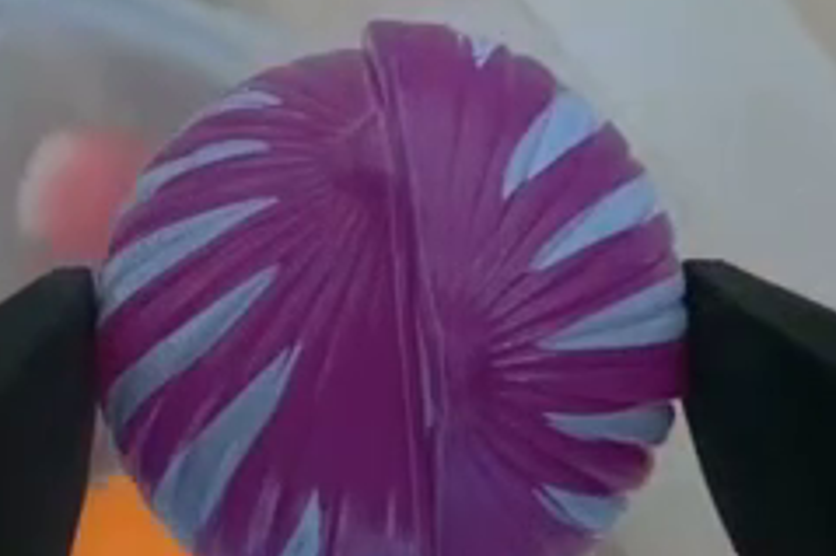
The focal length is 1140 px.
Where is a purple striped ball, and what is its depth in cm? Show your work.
Position in the image: (390, 284)
Edges: (143, 488), (642, 176)
Size in the image = sqrt((642 - 143)**2 + (488 - 176)**2) = 589 px
Physical size ~ 5.0 cm
Depth = focal length * physical size / size in the image = 1140 * 5.0 / 589 = 9.7 cm
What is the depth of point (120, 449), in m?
0.099
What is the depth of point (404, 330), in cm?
8.9
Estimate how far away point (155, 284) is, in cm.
9.7
